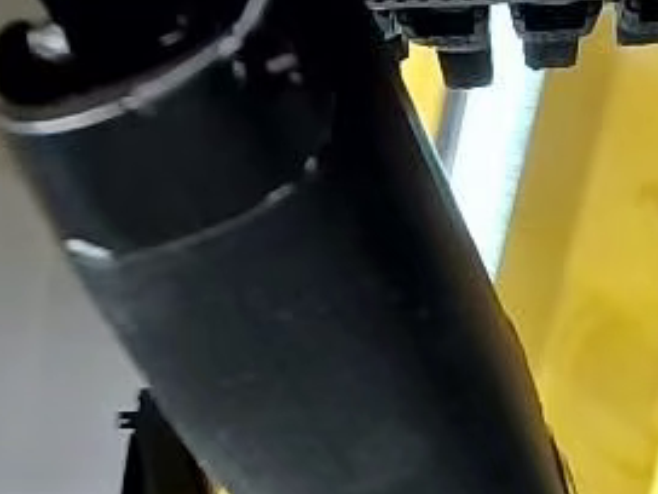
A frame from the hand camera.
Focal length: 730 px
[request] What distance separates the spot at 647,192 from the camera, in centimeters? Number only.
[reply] 67.8
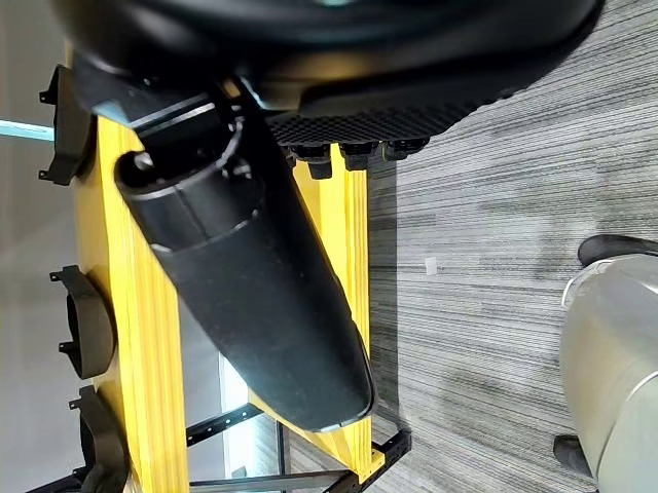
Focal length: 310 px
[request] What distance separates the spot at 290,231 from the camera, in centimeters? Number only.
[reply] 6.1
